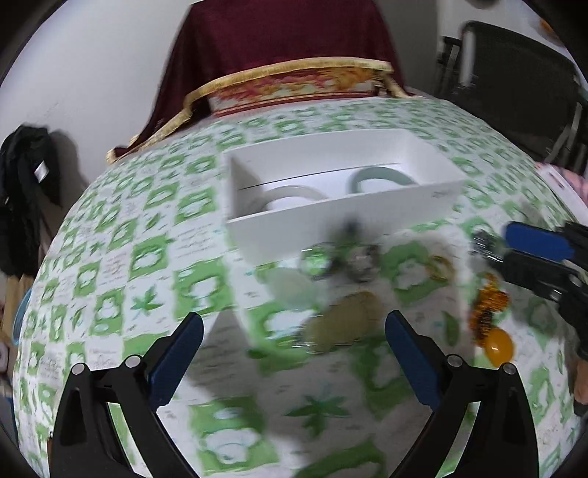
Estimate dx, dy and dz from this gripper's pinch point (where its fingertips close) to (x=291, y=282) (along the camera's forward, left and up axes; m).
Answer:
(0.012, 0.002, 0.014)

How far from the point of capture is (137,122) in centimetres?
54.9

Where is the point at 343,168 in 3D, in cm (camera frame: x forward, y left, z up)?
(21.6, -5.0, 8.4)

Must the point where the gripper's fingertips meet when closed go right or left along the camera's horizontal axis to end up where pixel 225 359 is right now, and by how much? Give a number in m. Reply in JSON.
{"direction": "left", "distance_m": 0.039}

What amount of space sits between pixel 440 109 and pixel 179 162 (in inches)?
23.20

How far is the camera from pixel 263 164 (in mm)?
195

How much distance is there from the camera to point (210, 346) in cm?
11.8

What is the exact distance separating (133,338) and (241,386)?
85 mm

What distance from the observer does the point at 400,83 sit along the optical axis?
425 mm

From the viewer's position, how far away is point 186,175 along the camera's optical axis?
248mm

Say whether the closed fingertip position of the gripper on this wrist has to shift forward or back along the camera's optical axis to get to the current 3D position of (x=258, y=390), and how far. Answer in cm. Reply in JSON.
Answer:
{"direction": "back", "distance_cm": 2.9}

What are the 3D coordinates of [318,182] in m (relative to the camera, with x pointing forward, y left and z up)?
(0.208, -0.022, 0.065)

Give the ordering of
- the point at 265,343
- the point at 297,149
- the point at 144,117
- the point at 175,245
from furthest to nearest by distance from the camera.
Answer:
1. the point at 144,117
2. the point at 297,149
3. the point at 175,245
4. the point at 265,343

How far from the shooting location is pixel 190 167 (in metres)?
0.262

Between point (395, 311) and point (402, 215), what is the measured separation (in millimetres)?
78

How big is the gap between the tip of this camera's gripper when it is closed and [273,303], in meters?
0.013

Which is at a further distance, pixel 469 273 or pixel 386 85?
pixel 386 85

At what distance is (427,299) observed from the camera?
0.126 metres

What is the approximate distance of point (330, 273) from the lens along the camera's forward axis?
145 millimetres

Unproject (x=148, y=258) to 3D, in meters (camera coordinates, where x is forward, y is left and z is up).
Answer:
(0.164, 0.125, -0.007)

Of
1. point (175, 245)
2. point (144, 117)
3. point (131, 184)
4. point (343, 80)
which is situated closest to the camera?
point (175, 245)

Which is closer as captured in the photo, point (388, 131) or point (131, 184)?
point (388, 131)

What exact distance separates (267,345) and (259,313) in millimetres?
21

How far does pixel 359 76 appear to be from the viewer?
411 mm

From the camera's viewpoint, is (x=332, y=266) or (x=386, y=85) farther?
(x=386, y=85)

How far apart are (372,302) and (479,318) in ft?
0.246

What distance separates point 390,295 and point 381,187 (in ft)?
0.376
